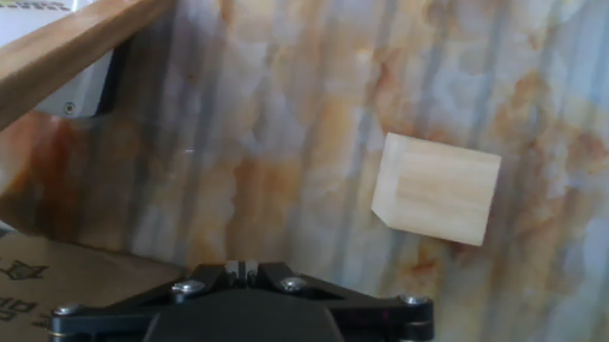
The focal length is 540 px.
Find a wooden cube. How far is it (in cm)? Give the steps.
Position in the image: (435, 184)
Endpoints: (425, 235), (444, 144)
Apparent size = sqrt((444 - 425)**2 + (235 - 144)**2) = 93 px
Physical size ~ 5.9 cm
Depth = focal length * physical size / apparent size = 540 * 5.9 / 93 = 34.3 cm
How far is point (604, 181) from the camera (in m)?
0.40
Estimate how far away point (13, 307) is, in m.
0.29
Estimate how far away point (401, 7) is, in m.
0.40
